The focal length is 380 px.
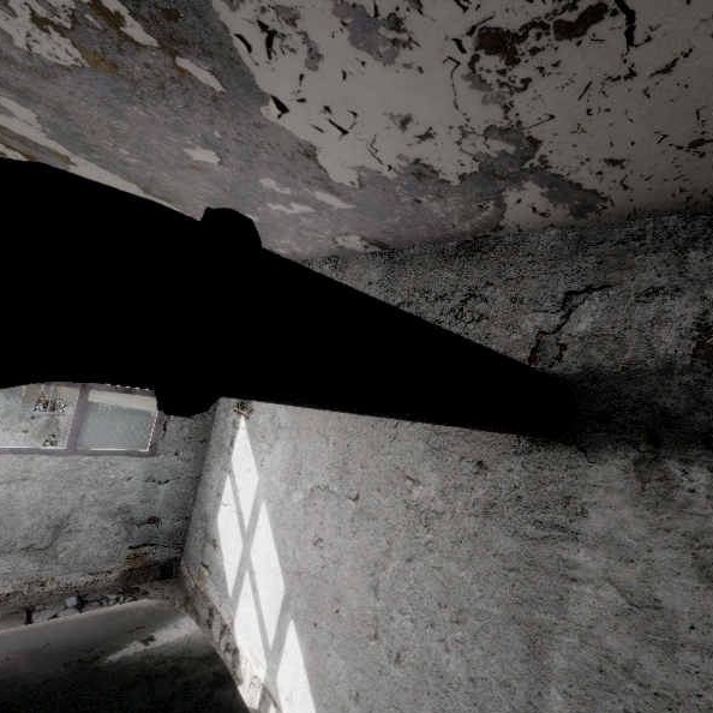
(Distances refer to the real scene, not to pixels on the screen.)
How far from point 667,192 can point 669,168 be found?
32cm

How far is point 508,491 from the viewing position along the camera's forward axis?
11.8 ft

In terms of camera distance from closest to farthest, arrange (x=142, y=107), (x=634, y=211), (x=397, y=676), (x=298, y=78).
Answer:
(x=298, y=78)
(x=634, y=211)
(x=142, y=107)
(x=397, y=676)

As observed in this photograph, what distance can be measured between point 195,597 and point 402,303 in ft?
23.1

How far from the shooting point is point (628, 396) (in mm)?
3059

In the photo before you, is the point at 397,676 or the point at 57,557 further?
the point at 57,557

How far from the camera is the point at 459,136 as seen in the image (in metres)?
2.79

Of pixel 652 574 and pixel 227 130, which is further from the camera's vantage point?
pixel 227 130

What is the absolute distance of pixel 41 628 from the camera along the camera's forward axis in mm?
1821

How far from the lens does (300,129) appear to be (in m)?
3.16

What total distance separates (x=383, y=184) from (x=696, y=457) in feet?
11.1

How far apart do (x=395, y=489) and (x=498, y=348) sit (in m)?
2.04

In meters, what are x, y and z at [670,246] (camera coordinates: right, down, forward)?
(2.55, -0.89, 3.06)

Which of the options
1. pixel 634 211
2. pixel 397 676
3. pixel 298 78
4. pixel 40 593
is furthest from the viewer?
pixel 40 593

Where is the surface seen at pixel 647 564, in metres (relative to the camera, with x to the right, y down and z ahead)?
(2.16, 1.54, 2.76)

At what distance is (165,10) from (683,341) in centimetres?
414

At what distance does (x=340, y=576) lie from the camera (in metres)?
4.91

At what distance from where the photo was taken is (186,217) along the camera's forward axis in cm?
120

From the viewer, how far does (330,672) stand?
4.70 m

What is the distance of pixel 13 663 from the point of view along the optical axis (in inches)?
58.5

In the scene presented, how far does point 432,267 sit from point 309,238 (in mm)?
2038

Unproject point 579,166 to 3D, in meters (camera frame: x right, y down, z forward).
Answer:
(1.63, -1.38, 2.79)

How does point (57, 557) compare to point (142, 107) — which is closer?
point (142, 107)
